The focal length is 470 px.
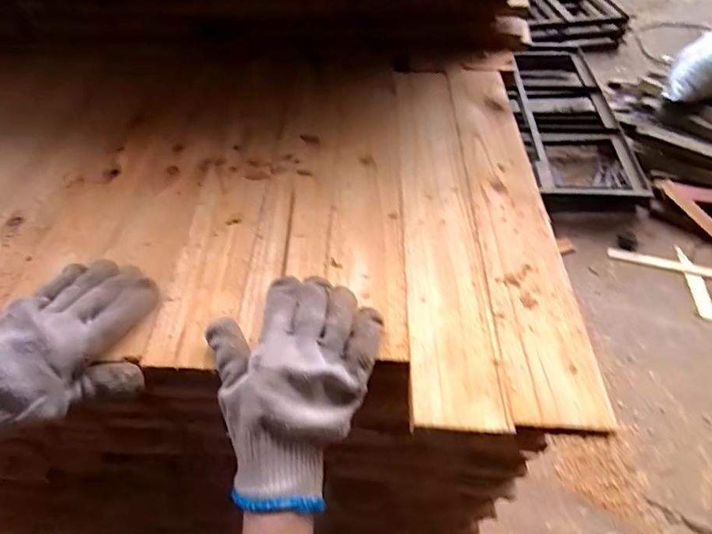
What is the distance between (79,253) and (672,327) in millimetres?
2584

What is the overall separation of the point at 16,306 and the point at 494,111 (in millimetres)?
554

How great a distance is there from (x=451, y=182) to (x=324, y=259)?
0.170 meters

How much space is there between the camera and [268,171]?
0.513 metres

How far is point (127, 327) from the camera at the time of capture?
0.380 metres

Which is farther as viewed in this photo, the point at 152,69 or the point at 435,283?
the point at 152,69

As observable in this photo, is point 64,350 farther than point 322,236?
No

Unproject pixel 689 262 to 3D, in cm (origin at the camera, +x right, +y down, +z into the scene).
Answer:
(164.0, -3.3, 247.4)

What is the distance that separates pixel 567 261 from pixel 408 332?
229.1cm

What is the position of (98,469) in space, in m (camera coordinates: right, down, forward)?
(-0.332, 0.260, 0.594)

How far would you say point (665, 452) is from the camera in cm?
197.0

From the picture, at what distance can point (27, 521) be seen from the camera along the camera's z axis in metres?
0.787

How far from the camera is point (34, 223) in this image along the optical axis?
457 millimetres

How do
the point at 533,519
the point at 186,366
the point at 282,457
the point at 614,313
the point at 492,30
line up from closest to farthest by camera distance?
the point at 282,457 < the point at 186,366 < the point at 492,30 < the point at 533,519 < the point at 614,313

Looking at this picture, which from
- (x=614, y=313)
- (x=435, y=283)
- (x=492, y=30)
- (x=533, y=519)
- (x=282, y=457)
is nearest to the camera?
(x=282, y=457)

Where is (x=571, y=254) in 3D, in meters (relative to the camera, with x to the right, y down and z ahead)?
(1.081, -0.074, 2.472)

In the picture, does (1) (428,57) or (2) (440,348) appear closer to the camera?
(2) (440,348)

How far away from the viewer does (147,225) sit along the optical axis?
459 mm

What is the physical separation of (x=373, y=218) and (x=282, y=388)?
0.678ft

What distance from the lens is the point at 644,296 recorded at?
2411mm

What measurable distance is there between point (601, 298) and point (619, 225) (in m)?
0.474

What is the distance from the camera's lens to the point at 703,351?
2264 mm

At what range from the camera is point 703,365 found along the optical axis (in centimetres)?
221.6
